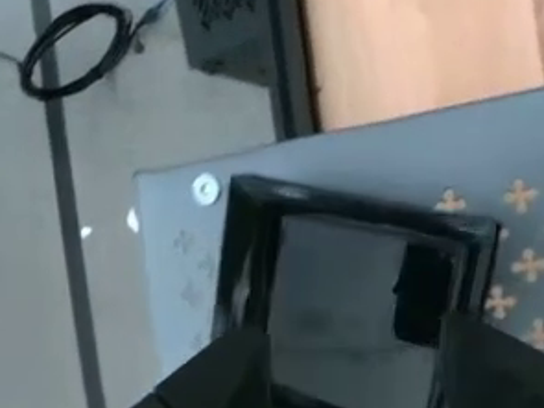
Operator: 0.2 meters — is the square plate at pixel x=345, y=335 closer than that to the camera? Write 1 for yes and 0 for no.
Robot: 1
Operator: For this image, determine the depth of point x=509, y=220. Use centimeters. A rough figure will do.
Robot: 13 centimeters
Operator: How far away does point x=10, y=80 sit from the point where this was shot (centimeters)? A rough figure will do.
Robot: 172 centimeters
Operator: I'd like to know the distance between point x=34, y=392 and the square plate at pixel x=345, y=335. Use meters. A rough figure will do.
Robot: 1.82 meters
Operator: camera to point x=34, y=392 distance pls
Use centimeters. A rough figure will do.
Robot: 173 centimeters
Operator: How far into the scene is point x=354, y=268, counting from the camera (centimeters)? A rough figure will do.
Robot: 14 centimeters
